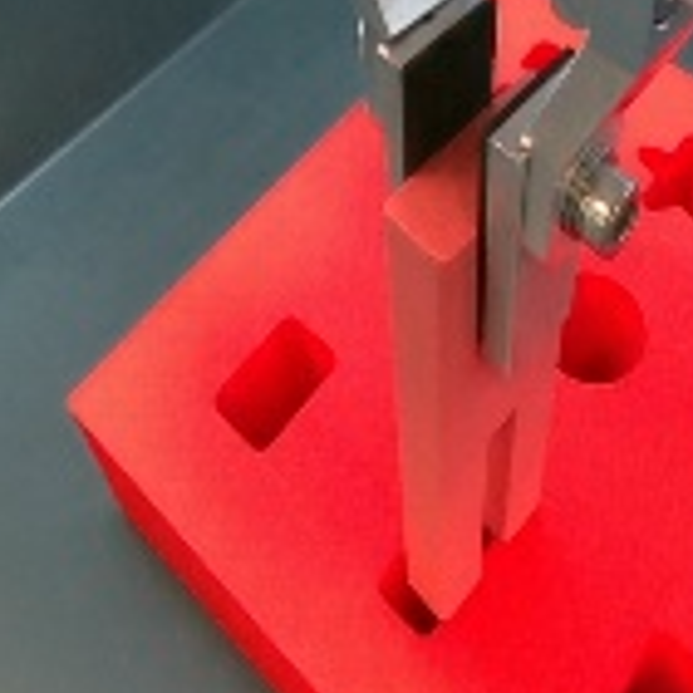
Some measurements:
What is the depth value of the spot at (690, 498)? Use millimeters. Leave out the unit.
205
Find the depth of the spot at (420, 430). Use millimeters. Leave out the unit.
155
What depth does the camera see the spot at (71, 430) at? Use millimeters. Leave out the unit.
304
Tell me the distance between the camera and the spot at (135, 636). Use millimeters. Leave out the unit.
258
